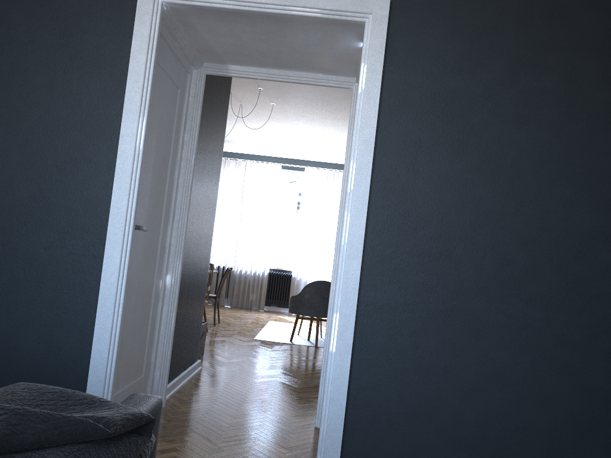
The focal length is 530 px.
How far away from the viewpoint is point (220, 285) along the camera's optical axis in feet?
23.8

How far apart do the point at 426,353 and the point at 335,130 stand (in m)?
5.87

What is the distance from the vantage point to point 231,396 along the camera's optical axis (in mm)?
3784

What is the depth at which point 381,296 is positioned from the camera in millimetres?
2409

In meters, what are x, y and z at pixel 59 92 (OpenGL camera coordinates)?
(-1.16, 0.69, -2.50)

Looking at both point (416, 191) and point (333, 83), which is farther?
point (333, 83)

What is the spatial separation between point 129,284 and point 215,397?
1322 mm

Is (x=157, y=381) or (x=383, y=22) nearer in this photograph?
(x=383, y=22)

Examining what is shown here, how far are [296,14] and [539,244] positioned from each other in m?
1.55

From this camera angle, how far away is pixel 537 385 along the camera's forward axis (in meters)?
2.37

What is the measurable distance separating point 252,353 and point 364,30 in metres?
3.73

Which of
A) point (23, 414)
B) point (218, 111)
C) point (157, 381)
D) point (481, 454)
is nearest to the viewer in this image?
point (23, 414)

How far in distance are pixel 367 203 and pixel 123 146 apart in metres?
1.16

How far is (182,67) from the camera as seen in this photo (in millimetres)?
3235

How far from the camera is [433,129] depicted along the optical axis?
244cm

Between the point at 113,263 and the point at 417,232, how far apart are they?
1.40 metres

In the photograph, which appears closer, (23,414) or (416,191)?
(23,414)

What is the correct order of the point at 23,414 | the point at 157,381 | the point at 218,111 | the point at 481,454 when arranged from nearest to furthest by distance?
the point at 23,414
the point at 481,454
the point at 157,381
the point at 218,111

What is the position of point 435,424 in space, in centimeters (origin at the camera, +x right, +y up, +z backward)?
(59, -84, -238)

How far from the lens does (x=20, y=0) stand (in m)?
2.53

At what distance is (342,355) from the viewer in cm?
237

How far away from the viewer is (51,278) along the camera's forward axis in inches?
96.9

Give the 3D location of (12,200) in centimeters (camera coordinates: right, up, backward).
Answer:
(-137, 17, -248)
